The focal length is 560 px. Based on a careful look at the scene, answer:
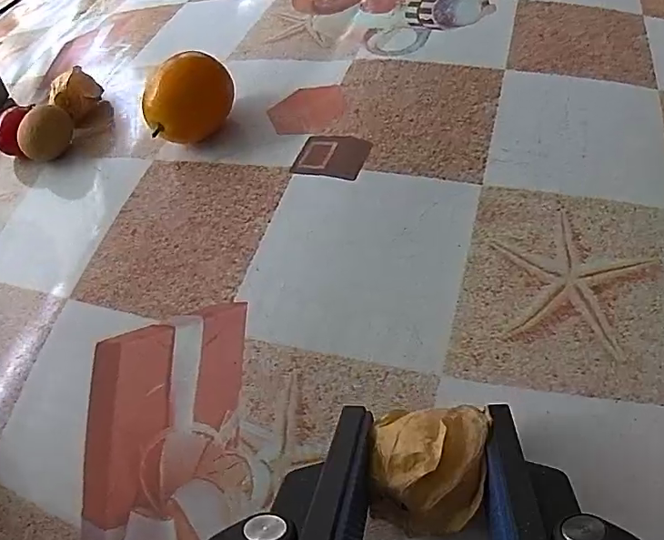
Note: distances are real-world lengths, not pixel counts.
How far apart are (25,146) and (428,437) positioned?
0.217 metres

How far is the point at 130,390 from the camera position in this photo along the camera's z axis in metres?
0.153

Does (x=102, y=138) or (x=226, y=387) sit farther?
(x=102, y=138)

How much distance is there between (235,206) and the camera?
18.8 cm

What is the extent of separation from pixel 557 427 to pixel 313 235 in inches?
3.59

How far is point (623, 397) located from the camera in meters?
0.121

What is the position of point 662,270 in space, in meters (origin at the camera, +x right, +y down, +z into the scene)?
(0.093, 0.000, 0.139)

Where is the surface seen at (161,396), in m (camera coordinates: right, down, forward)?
(-0.049, 0.035, 0.150)

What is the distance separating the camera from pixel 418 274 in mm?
156

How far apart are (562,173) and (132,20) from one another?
274 mm

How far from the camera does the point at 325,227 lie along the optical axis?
0.567 feet

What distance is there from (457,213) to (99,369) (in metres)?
0.119

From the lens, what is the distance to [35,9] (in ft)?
1.281

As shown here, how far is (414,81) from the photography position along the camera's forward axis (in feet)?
0.687

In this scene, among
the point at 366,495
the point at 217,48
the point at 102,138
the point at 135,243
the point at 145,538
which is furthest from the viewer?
the point at 217,48

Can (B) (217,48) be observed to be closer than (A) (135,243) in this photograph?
No

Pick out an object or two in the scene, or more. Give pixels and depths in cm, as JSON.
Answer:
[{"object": "yellow husked fruit", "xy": [427, 472], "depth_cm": 9.5}]

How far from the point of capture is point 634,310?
0.134 m
